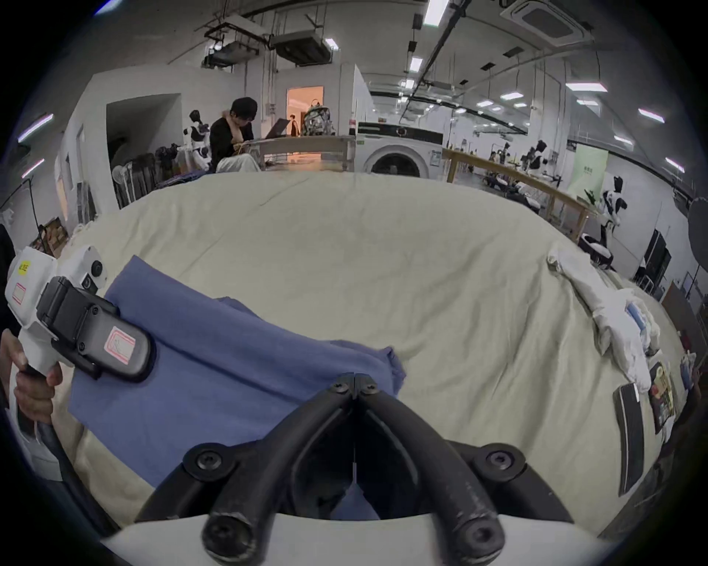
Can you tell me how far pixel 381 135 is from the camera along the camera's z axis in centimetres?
115.3

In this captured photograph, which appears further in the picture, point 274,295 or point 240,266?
point 240,266

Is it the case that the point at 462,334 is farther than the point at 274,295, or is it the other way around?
the point at 274,295

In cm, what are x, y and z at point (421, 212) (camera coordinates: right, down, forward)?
(15.2, -16.0, 44.1)

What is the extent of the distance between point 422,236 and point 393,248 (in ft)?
0.250

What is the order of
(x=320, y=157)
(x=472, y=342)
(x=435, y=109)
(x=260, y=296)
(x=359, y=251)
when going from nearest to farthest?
(x=472, y=342) → (x=260, y=296) → (x=359, y=251) → (x=320, y=157) → (x=435, y=109)

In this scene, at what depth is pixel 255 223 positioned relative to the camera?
361 mm

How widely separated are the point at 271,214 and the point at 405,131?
1221 millimetres

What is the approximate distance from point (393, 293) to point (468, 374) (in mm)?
120

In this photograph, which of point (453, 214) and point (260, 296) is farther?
point (453, 214)

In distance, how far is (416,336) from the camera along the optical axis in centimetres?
19.2

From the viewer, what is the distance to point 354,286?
0.245 meters

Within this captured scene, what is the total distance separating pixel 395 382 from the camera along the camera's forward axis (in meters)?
0.156

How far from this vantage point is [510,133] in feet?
15.056

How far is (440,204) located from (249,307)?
0.517 metres

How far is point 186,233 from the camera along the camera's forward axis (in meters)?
0.330

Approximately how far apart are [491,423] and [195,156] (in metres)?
4.435

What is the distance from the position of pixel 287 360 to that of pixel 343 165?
1.745 m

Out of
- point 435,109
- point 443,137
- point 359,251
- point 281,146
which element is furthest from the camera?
point 435,109

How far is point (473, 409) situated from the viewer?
5.38 inches

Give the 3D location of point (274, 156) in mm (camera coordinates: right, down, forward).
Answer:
(-662, -1054, 1466)

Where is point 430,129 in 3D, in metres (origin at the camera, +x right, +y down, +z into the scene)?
(0.507, -1.016, 1.089)

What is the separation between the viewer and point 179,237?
31.8 cm
